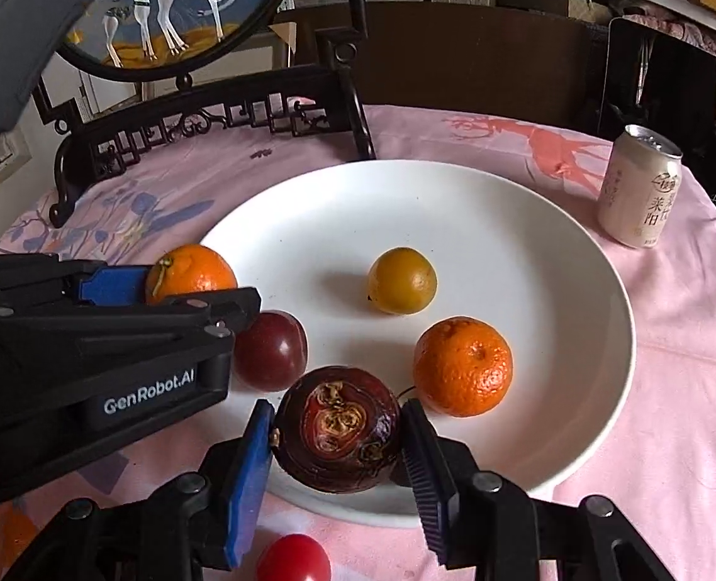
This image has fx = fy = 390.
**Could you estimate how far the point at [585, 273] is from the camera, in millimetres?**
209

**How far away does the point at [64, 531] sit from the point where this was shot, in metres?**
0.048

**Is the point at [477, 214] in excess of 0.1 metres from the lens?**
yes

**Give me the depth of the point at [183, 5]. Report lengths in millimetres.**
293

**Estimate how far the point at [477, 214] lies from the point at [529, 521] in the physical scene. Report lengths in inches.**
9.5

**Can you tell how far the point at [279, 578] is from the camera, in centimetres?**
10.9

